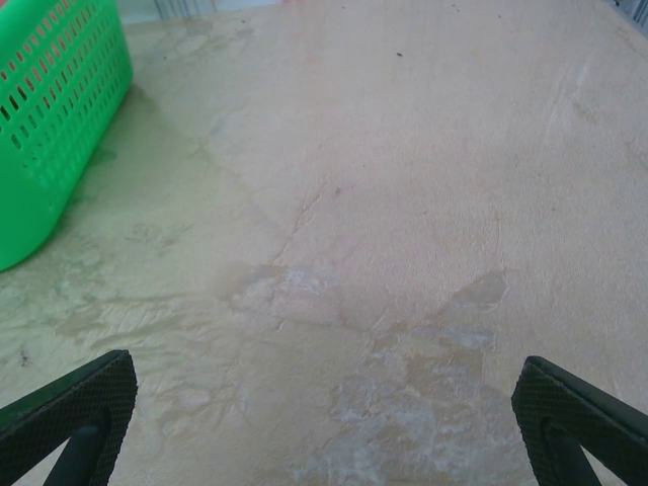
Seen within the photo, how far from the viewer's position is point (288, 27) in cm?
33.7

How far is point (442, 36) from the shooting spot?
30.0 cm

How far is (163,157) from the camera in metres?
0.245

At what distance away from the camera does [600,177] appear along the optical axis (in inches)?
7.85

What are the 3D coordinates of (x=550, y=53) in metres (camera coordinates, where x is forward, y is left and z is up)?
(0.272, -0.157, 0.129)

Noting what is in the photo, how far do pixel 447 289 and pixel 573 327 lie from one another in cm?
4.9

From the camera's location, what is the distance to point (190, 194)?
0.222 m

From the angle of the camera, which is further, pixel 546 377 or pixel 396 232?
pixel 396 232

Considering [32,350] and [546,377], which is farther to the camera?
[32,350]

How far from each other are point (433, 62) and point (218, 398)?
255mm

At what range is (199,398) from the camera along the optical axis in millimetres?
153

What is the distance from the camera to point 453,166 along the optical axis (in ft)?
0.706

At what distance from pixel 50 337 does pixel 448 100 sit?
25.2 cm

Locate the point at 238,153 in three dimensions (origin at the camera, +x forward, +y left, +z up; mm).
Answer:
(240, 50, 53)

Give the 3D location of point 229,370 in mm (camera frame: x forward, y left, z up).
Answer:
(159, 37, -52)

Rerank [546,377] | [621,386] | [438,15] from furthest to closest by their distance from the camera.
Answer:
[438,15]
[621,386]
[546,377]

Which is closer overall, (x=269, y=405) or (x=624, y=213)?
(x=269, y=405)

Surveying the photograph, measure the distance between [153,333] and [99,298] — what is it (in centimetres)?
3.7

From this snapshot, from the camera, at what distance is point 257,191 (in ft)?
0.717

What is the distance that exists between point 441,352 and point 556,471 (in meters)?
0.074

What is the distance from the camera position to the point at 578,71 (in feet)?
0.841

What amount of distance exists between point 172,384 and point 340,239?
0.096 meters

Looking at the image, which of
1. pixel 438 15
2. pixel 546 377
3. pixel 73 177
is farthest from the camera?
pixel 438 15
